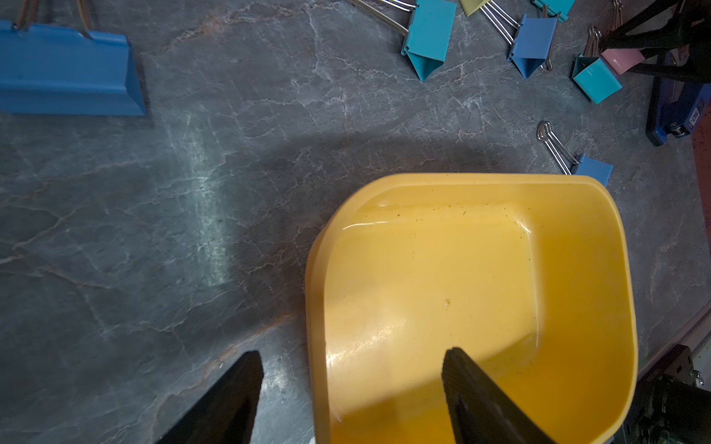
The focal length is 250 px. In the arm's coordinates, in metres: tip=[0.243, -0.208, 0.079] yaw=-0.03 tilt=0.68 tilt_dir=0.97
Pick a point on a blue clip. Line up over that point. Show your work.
Blue clip: pixel (65, 73)
Where the gripper would land: (309, 313)
Offset right in the image ≈ -0.110 m
Offset up in the image ≈ 0.108 m
Image right, in the arm's axes = (cos(yaw), sin(yaw)) = (cos(-0.03), sin(-0.03)) = (1.000, -0.030)
Image up, in the arm's axes = (-sin(yaw), cos(yaw)) = (0.030, 1.000)
Move = offset right × image right + offset up × image up = -0.110 × (1.000, -0.030) + 0.108 × (0.030, 1.000) = (-0.107, 0.111) m
Target = tip + move = (0.243, -0.208) + (-0.107, 0.111) = (0.136, -0.097) m
Distance to move = √((-0.107)² + 0.111²) = 0.154 m
Lined up already (within 0.02 m)? 0.154 ≥ 0.02, so no
